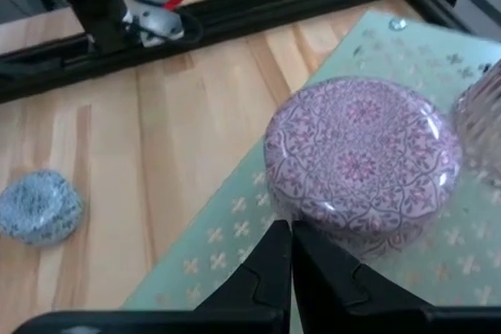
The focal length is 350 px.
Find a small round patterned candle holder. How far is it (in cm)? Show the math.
Pixel: (362, 148)
Opposite edges: (276, 113), (441, 206)
Apparent size = √((441 - 276)² + (206 - 113)²) = 189 px
True size ≈ 6.0 cm
Depth = focal length · true size / apparent size = 350 · 6.0 / 189 = 11.1 cm
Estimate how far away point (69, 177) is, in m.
0.343
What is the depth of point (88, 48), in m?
0.421
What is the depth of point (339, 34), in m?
0.413
